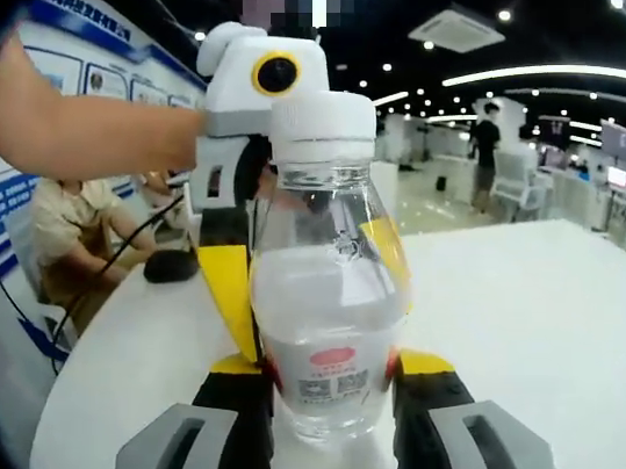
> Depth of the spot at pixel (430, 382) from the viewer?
6.9 cm.
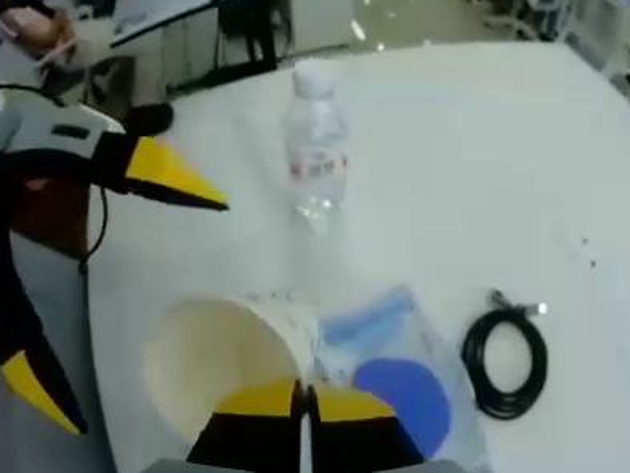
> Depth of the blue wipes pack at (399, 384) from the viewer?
27.2 cm.
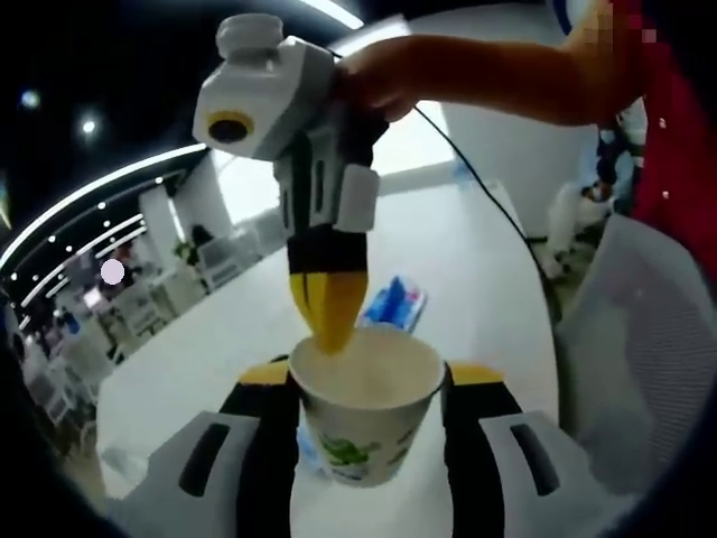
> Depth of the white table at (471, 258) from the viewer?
55.9 cm.
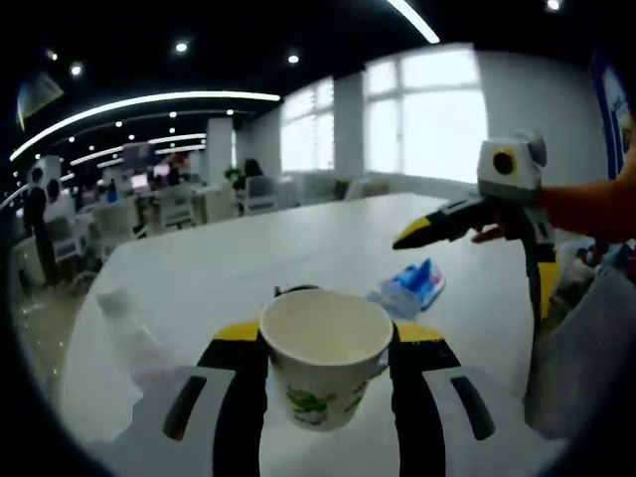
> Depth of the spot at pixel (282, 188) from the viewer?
294.7 cm.
